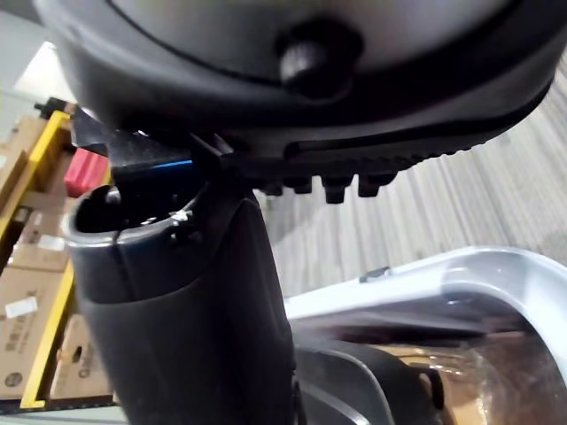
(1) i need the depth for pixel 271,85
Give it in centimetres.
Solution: roughly 5.4 centimetres
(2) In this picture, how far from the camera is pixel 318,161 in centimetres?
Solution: roughly 7.0 centimetres
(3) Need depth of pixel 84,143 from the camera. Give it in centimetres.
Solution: roughly 6.2 centimetres
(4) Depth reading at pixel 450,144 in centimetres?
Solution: roughly 6.6 centimetres
